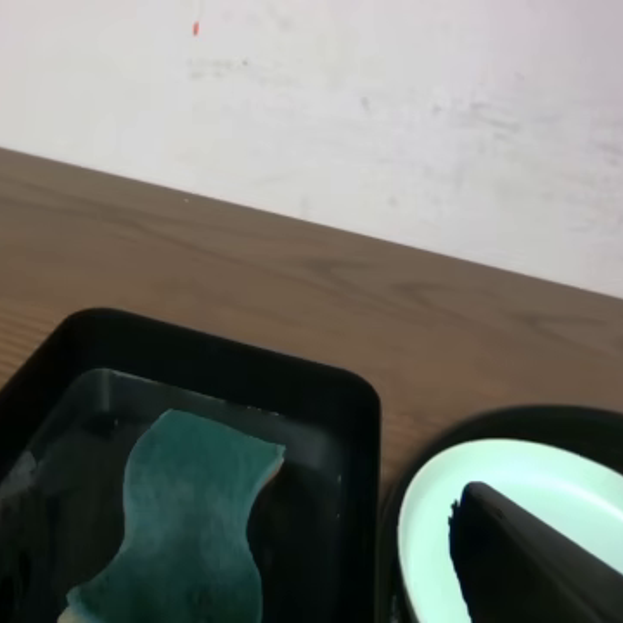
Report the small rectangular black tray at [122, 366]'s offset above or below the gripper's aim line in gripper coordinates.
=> Down: 11.4 cm.
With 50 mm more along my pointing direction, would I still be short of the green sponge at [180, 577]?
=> Yes.
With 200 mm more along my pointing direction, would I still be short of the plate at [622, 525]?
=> No.
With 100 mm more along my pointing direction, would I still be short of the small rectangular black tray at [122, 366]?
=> Yes.
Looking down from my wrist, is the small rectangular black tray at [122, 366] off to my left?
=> Yes.
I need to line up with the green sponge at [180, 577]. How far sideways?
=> Left: 2.7 cm.
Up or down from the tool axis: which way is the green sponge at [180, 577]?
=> Down.
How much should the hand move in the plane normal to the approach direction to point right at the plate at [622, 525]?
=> Right: 20.3 cm; down: 16.7 cm.
